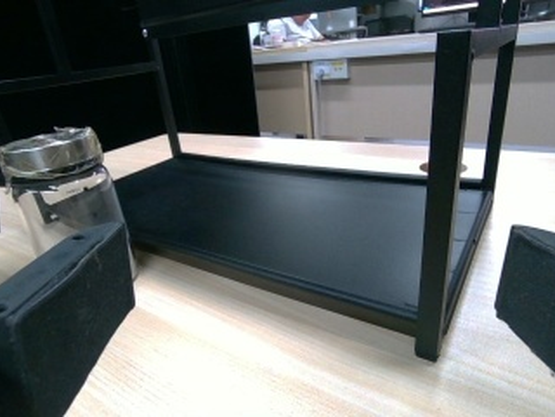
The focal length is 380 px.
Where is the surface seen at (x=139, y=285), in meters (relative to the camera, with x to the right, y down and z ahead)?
(-0.103, 0.057, 0.280)

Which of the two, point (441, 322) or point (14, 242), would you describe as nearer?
point (441, 322)

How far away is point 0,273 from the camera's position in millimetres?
320

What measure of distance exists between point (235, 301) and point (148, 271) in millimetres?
87

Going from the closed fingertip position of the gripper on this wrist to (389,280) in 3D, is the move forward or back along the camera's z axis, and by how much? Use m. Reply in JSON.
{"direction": "forward", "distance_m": 0.126}

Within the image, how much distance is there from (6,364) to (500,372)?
0.200 meters

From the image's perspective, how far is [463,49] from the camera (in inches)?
5.14

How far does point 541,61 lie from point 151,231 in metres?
1.532

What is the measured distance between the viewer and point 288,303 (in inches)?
9.63

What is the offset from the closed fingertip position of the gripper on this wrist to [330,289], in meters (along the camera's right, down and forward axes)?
(0.024, 0.043, 0.121)

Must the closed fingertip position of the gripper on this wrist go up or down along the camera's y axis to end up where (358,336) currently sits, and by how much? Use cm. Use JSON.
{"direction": "down", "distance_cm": 6.5}

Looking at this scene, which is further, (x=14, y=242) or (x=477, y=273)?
(x=14, y=242)

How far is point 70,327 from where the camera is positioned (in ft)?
0.221

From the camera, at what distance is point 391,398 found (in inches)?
6.84

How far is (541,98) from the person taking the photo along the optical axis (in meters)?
1.362

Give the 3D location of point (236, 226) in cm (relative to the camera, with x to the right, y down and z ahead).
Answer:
(-3.6, 1.6, 33.3)

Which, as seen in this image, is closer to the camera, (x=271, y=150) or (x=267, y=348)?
(x=267, y=348)

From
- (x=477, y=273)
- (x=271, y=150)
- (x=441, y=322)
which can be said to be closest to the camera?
(x=441, y=322)

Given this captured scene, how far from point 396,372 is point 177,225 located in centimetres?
23.1

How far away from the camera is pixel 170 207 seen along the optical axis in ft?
1.279

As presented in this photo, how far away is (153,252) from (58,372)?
271 millimetres

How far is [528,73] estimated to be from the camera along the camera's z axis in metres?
1.359

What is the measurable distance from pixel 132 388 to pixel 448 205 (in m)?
0.178

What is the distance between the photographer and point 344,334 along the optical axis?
0.214 metres

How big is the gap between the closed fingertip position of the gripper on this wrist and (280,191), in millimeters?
286

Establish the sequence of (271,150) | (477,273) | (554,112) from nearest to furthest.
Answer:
(477,273) → (271,150) → (554,112)

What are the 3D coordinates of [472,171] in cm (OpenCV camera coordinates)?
(22.2, -4.2, 42.9)
